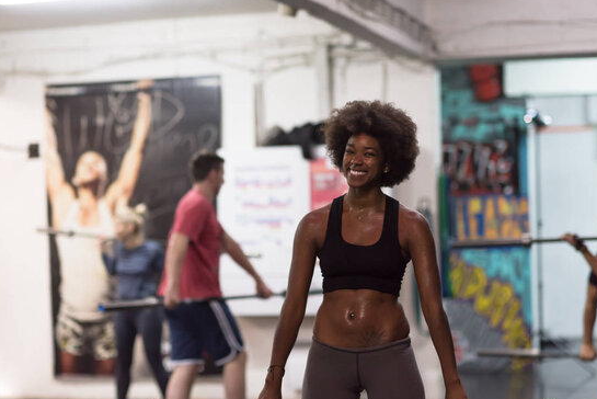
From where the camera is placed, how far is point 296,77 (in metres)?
7.92

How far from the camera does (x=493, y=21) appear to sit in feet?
25.4

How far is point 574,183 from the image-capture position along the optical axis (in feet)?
36.5

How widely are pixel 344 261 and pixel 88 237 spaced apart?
5129 millimetres

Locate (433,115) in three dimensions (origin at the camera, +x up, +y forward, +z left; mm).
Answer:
(620, 7800, -996)

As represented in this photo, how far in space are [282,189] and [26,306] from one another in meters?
2.34

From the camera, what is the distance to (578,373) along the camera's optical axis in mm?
8831

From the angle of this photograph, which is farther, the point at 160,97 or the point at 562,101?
the point at 562,101

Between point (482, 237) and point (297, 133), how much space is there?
8.25 feet

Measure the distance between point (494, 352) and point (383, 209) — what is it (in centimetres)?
284

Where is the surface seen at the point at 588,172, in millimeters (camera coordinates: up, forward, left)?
(282, 11112, -3055)

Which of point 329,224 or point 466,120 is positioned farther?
point 466,120

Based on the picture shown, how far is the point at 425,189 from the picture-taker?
25.8ft

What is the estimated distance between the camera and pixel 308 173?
765 cm

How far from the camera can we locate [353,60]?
25.9 feet

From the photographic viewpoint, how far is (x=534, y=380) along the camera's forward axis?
8.49 meters

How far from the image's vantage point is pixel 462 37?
25.5ft

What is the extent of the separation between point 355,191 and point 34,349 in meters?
5.61

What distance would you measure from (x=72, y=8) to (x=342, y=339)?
16.2 feet

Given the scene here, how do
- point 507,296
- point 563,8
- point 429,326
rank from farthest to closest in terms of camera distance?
point 507,296 → point 563,8 → point 429,326

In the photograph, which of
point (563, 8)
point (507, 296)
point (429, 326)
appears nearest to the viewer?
point (429, 326)

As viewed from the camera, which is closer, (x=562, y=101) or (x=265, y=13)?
(x=265, y=13)

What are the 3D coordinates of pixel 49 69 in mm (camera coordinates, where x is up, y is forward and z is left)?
(1027, 8326, 1968)
